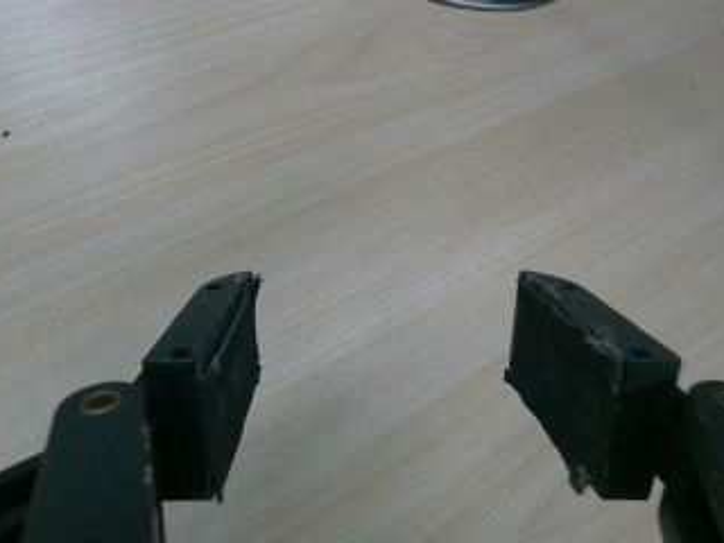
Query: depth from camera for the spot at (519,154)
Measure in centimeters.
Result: 20.7 centimeters
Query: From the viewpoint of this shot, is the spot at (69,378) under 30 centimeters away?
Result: yes
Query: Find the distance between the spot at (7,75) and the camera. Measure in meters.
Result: 0.183 meters
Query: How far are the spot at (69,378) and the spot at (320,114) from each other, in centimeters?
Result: 13.2 centimeters
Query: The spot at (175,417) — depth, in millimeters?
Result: 69 millimeters
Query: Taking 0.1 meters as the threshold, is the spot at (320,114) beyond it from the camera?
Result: yes
